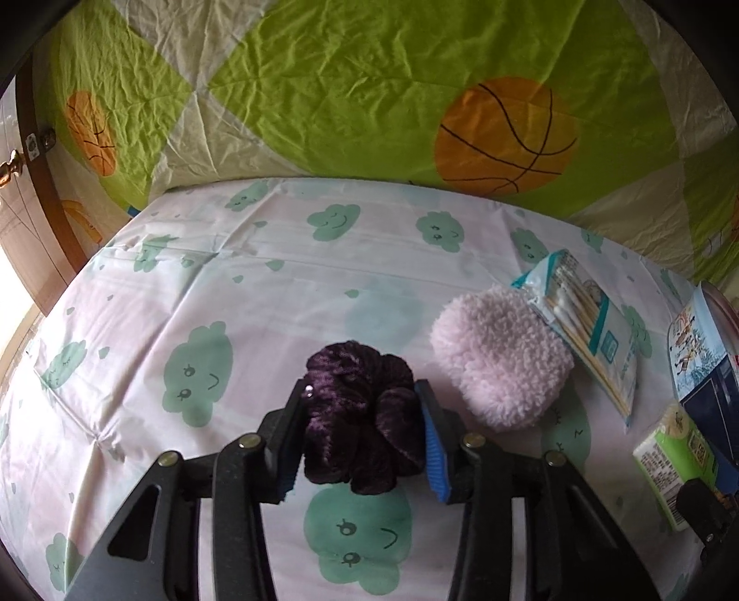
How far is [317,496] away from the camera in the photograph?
0.10m

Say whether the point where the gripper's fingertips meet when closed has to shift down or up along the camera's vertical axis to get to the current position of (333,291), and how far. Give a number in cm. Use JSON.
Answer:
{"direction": "up", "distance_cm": 5.1}

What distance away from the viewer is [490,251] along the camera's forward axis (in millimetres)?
223

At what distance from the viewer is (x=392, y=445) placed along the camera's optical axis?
91mm

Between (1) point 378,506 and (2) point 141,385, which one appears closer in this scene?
(1) point 378,506

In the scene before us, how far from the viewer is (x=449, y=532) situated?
0.09 m

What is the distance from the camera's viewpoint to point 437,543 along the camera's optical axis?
0.09 meters

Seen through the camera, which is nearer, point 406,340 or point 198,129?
point 406,340

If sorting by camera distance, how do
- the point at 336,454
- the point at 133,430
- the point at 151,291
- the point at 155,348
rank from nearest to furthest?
the point at 336,454, the point at 133,430, the point at 155,348, the point at 151,291

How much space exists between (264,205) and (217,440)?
0.767 ft

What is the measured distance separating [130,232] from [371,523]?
0.38m

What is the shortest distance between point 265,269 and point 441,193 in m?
0.20

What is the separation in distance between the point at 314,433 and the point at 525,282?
12.9 cm

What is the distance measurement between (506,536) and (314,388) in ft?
0.26

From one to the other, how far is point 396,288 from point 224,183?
0.914 ft

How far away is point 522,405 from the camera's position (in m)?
0.10

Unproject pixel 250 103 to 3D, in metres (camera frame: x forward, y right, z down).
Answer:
(0.207, -0.111, -0.212)

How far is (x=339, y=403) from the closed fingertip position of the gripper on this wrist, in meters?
0.04

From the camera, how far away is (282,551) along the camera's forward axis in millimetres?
84

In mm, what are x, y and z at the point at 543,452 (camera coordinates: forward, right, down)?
(111, 94, 71)

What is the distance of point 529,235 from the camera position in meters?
0.25

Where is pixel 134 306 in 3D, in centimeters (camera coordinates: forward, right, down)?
(17.2, -18.1, -0.8)

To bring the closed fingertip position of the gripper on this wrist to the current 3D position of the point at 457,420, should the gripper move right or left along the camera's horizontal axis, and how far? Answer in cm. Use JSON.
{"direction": "right", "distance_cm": 3.5}

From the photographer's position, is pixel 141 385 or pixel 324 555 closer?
pixel 324 555

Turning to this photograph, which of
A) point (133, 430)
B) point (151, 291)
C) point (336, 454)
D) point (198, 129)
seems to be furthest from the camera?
point (198, 129)

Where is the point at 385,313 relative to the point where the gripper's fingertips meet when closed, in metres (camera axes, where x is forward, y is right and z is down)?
(0.043, 0.015, -0.037)

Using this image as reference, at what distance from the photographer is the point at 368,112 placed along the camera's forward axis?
21.0 cm
